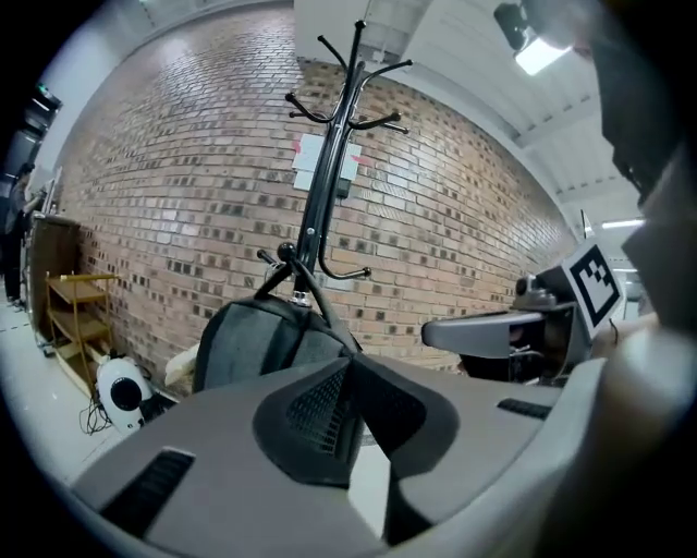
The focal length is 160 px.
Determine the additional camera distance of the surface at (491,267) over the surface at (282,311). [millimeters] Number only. 676
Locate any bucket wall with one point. not visible
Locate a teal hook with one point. no teal hook in view
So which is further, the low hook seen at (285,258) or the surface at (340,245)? surface at (340,245)
